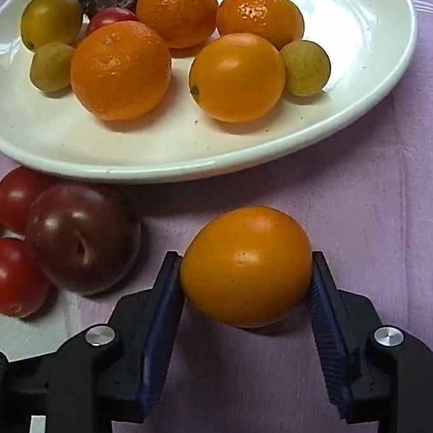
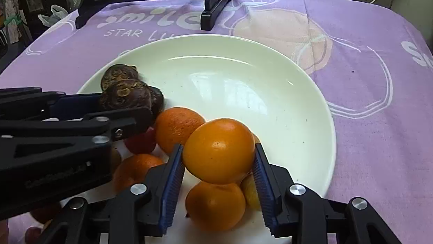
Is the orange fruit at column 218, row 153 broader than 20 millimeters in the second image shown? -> yes
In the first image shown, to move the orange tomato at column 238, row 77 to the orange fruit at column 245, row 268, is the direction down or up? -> down
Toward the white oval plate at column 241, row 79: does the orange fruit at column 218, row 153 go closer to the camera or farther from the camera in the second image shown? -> farther
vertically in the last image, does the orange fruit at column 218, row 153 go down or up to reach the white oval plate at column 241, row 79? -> up
